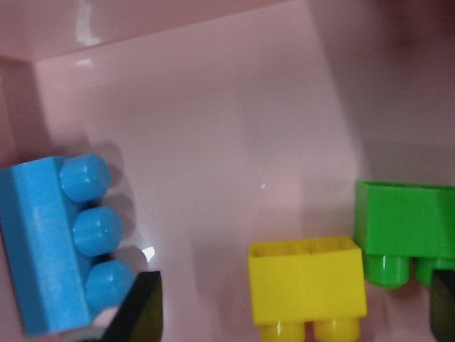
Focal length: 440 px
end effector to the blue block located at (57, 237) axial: 3 in
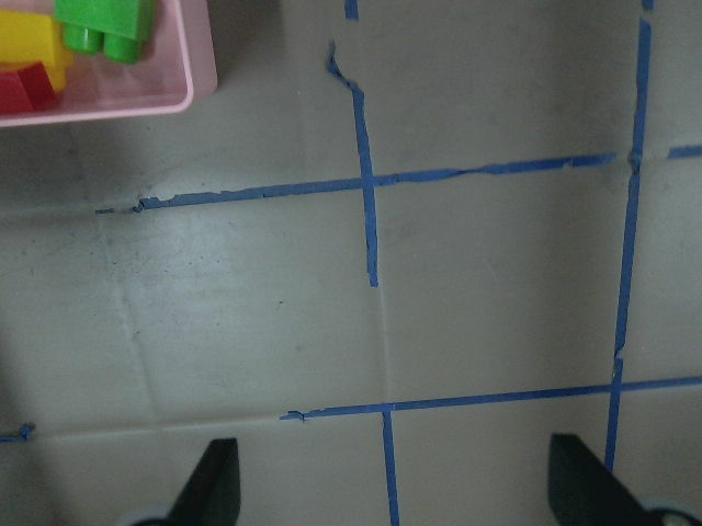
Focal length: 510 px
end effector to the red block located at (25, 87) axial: 9 in
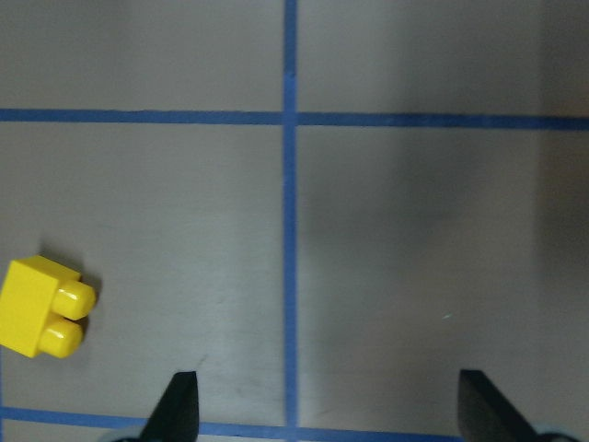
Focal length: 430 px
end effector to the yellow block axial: 6 in
